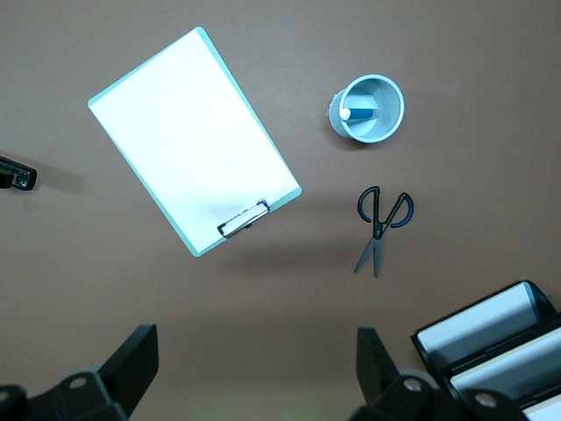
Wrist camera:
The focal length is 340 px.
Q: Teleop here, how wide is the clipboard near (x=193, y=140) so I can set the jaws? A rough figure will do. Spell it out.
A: two hundred twenty-one millimetres
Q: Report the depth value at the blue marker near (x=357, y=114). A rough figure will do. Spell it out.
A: four hundred ninety-six millimetres
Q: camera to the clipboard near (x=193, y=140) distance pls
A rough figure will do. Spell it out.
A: five hundred fifty-seven millimetres
